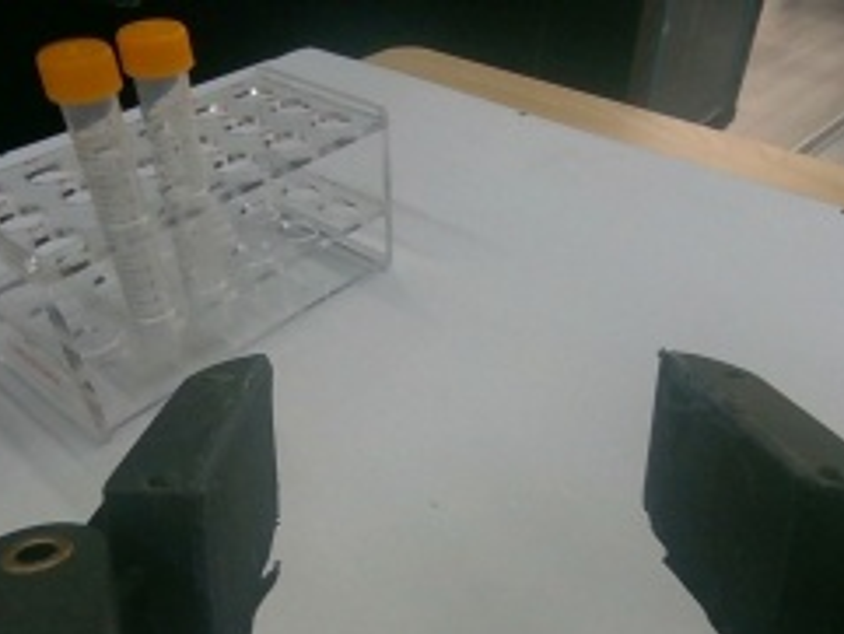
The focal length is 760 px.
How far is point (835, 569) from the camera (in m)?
0.076
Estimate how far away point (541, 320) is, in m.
0.321
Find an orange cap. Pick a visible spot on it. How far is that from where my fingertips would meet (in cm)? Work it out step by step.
Where the fingertips would meet: at (469, 464), depth ≈ 11.2 cm
Orange cap: at (148, 40), depth ≈ 22.4 cm
Forward = object depth − fingertip depth = 22.4 − 11.2 = 11.2 cm
Right of the fingertips ≈ -8.6 cm
Down from the fingertips ≈ -11.9 cm
Distance = √(forward² + right² + down²) = √(11.2² + (-8.6)² + (-11.9)²) = 18.5 cm
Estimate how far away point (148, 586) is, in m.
0.075
